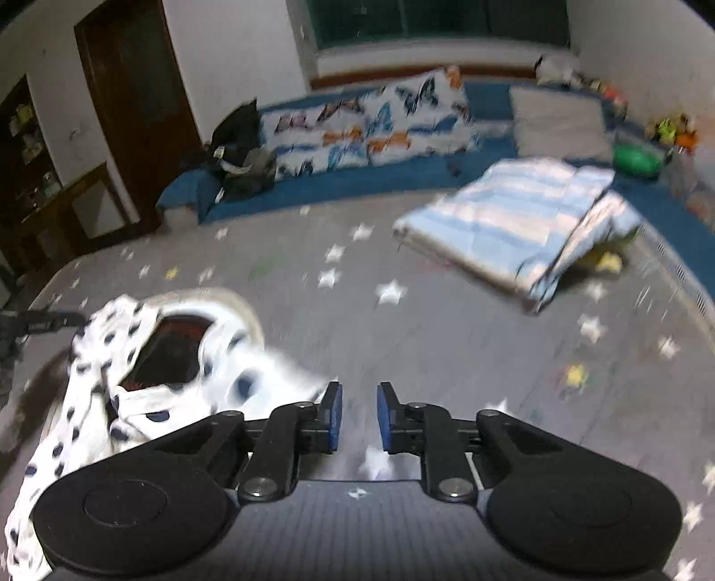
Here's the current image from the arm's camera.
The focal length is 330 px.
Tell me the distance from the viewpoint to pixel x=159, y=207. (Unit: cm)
Maybe 125.7 centimeters.
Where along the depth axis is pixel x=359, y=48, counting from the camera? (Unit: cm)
About 181.4 centimeters from the camera.
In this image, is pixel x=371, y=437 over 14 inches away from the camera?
no
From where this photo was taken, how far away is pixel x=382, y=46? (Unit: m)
Pixel x=382, y=46 sits about 1.789 meters away.
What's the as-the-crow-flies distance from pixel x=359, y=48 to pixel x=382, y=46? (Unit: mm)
Somewhere around 166 millimeters.
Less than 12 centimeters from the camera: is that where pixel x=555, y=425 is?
no
